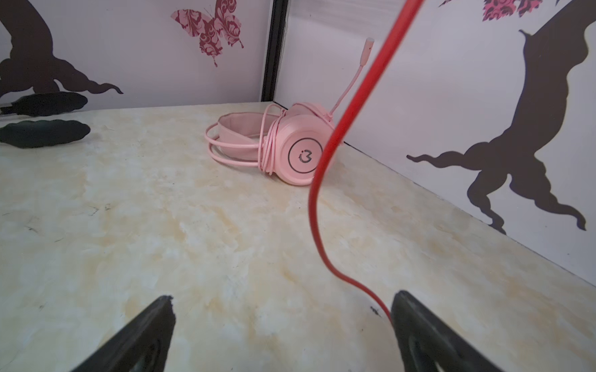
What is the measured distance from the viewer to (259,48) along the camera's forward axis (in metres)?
0.645

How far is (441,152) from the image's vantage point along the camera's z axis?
45.7 centimetres

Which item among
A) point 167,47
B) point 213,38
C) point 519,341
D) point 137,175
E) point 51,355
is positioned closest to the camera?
point 51,355

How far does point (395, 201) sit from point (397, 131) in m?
0.185

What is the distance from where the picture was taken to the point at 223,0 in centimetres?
51.9

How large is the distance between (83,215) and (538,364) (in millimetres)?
451

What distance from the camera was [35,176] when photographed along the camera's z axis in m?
0.245

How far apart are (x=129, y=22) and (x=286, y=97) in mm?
413

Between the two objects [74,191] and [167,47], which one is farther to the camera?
[167,47]

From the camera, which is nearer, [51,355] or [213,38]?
[51,355]

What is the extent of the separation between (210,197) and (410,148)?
1.362 ft

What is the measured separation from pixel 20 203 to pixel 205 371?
0.252 metres

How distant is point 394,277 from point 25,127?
488 mm

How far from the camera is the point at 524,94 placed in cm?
36.8

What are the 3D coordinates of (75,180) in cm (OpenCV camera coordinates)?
(-27.2, -0.6, 25.5)

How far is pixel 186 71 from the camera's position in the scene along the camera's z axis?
1.772ft

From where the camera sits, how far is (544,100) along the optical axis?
1.170 feet

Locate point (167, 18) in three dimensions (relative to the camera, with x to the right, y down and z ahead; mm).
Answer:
(-289, -346, 463)

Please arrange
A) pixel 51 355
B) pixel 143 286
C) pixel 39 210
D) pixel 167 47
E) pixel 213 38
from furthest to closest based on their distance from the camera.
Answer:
pixel 213 38, pixel 167 47, pixel 39 210, pixel 143 286, pixel 51 355

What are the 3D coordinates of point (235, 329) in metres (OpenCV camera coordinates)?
(-0.050, 0.106, 0.180)

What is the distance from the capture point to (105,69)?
43.3cm

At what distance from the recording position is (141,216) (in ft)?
0.784

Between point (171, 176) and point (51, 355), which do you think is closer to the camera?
point (51, 355)
